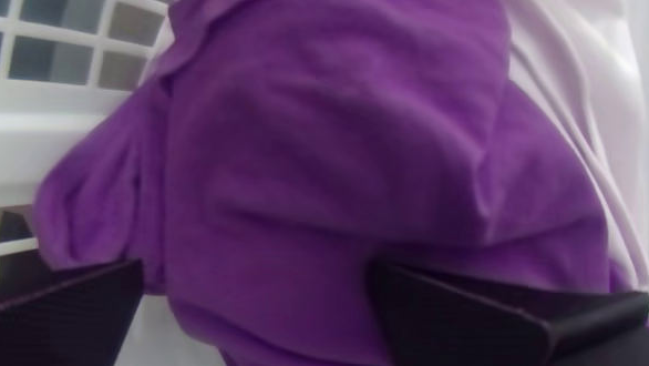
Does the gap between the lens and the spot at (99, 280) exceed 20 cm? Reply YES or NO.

NO

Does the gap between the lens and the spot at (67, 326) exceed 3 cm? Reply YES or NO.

YES

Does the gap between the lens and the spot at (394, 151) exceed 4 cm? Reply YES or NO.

YES

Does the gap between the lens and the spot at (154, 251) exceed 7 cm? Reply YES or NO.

YES

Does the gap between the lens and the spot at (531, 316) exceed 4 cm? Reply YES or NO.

YES

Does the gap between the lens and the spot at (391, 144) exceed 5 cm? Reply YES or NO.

YES

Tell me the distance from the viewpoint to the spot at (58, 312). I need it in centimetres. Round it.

~6 cm

